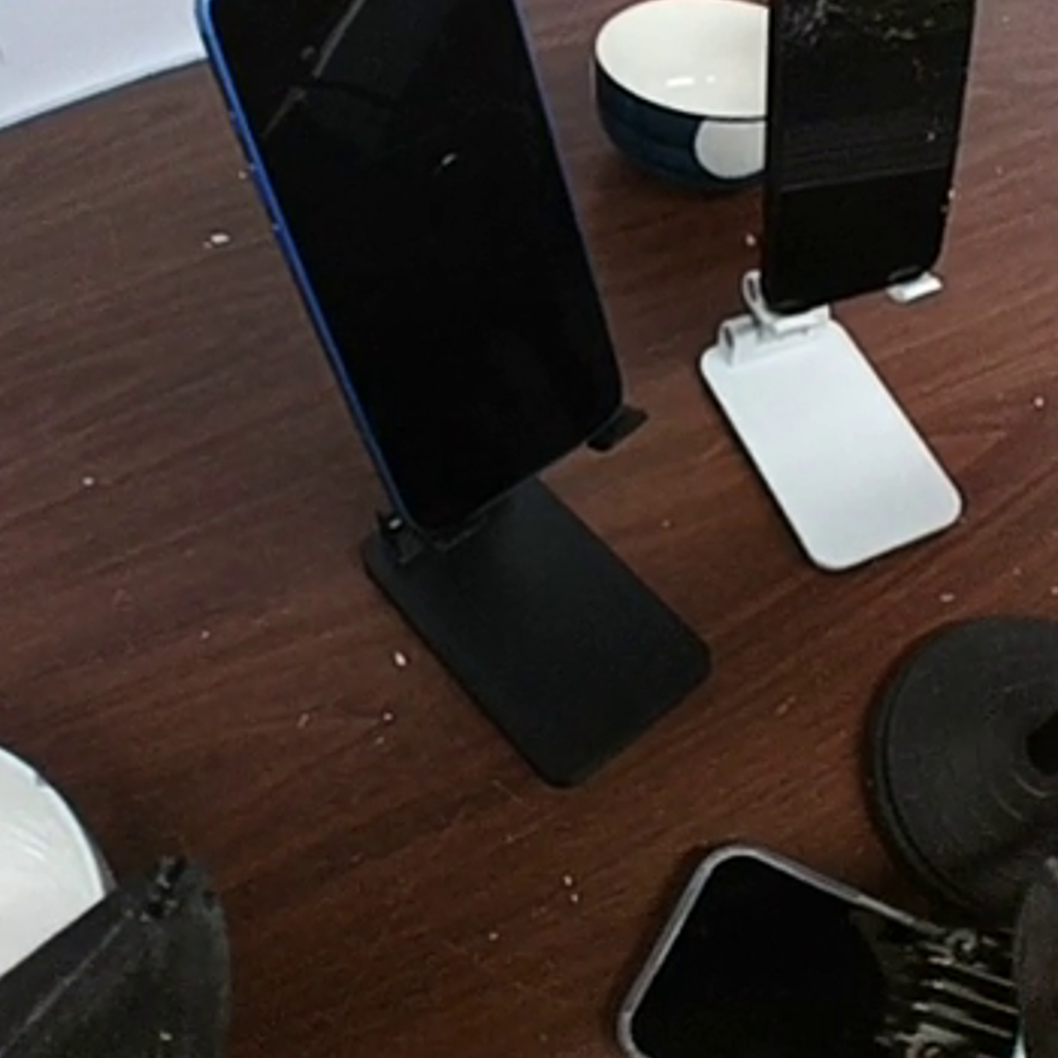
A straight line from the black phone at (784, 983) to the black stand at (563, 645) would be 13 cm long.
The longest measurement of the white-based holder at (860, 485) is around 11 cm.
